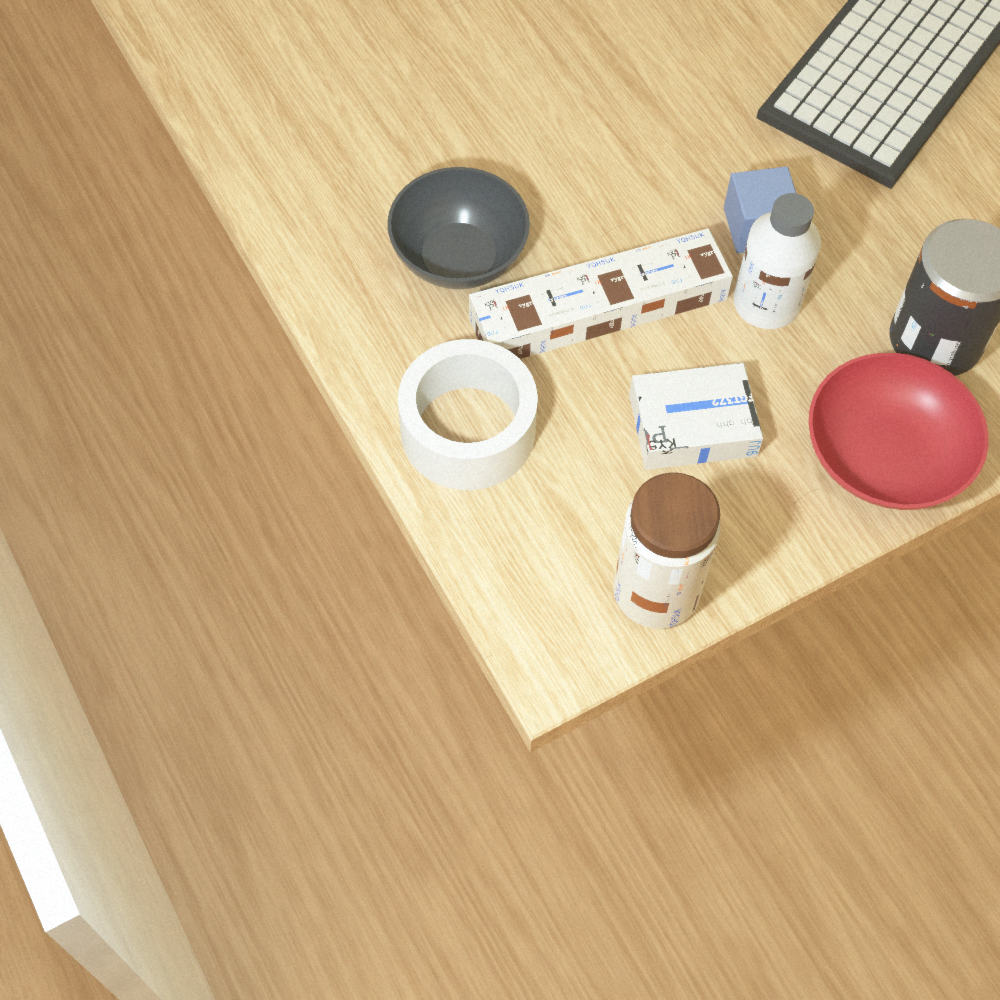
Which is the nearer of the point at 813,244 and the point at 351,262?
the point at 813,244

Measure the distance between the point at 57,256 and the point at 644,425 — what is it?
1233mm

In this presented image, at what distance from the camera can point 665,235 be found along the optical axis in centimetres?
128.2

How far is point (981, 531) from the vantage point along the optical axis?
77.30 inches

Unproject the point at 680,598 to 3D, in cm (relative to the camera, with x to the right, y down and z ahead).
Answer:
(12.3, 6.7, 107.3)

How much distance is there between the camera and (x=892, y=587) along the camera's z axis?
1.926 metres

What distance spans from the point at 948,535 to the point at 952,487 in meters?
0.838

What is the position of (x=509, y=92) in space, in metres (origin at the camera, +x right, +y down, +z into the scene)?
(0.008, -0.349, 1.350)

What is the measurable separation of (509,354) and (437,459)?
99mm

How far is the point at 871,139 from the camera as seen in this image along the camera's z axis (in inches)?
51.57

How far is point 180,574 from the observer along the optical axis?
6.302 feet

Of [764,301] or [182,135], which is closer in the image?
[764,301]

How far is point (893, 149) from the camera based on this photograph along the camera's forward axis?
4.283 ft

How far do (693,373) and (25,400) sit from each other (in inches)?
44.68

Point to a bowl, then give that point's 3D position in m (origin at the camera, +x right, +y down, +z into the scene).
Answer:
(898,431), at (0.302, -0.052, 1.195)

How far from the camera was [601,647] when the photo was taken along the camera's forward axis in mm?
1114

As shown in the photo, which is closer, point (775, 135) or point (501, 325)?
point (501, 325)

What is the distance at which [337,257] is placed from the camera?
4.158 feet
